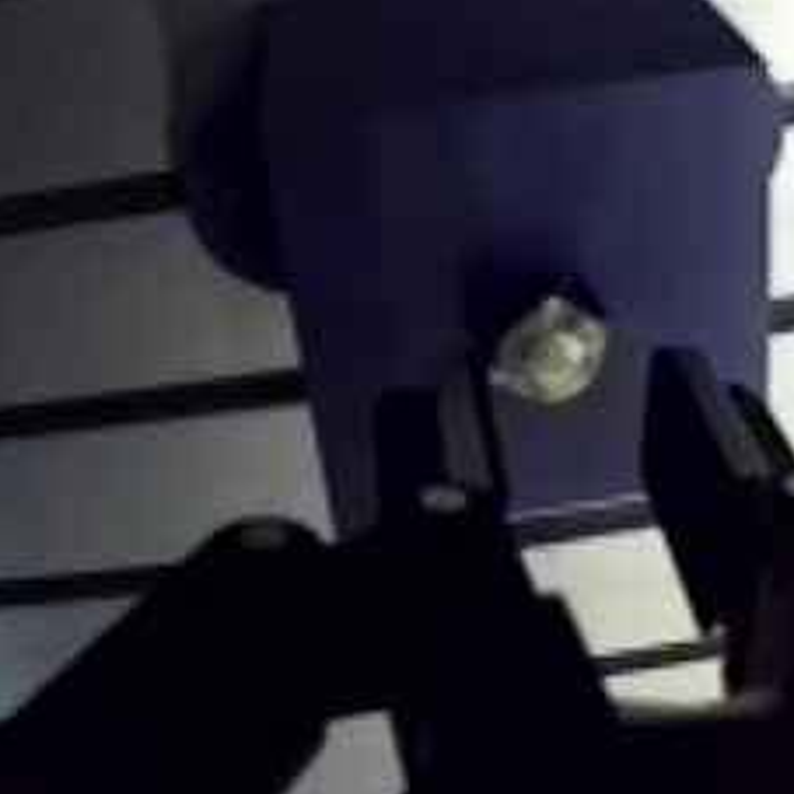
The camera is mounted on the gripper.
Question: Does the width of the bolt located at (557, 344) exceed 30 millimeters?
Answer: no

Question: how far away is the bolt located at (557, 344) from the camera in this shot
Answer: approximately 19.7 centimeters

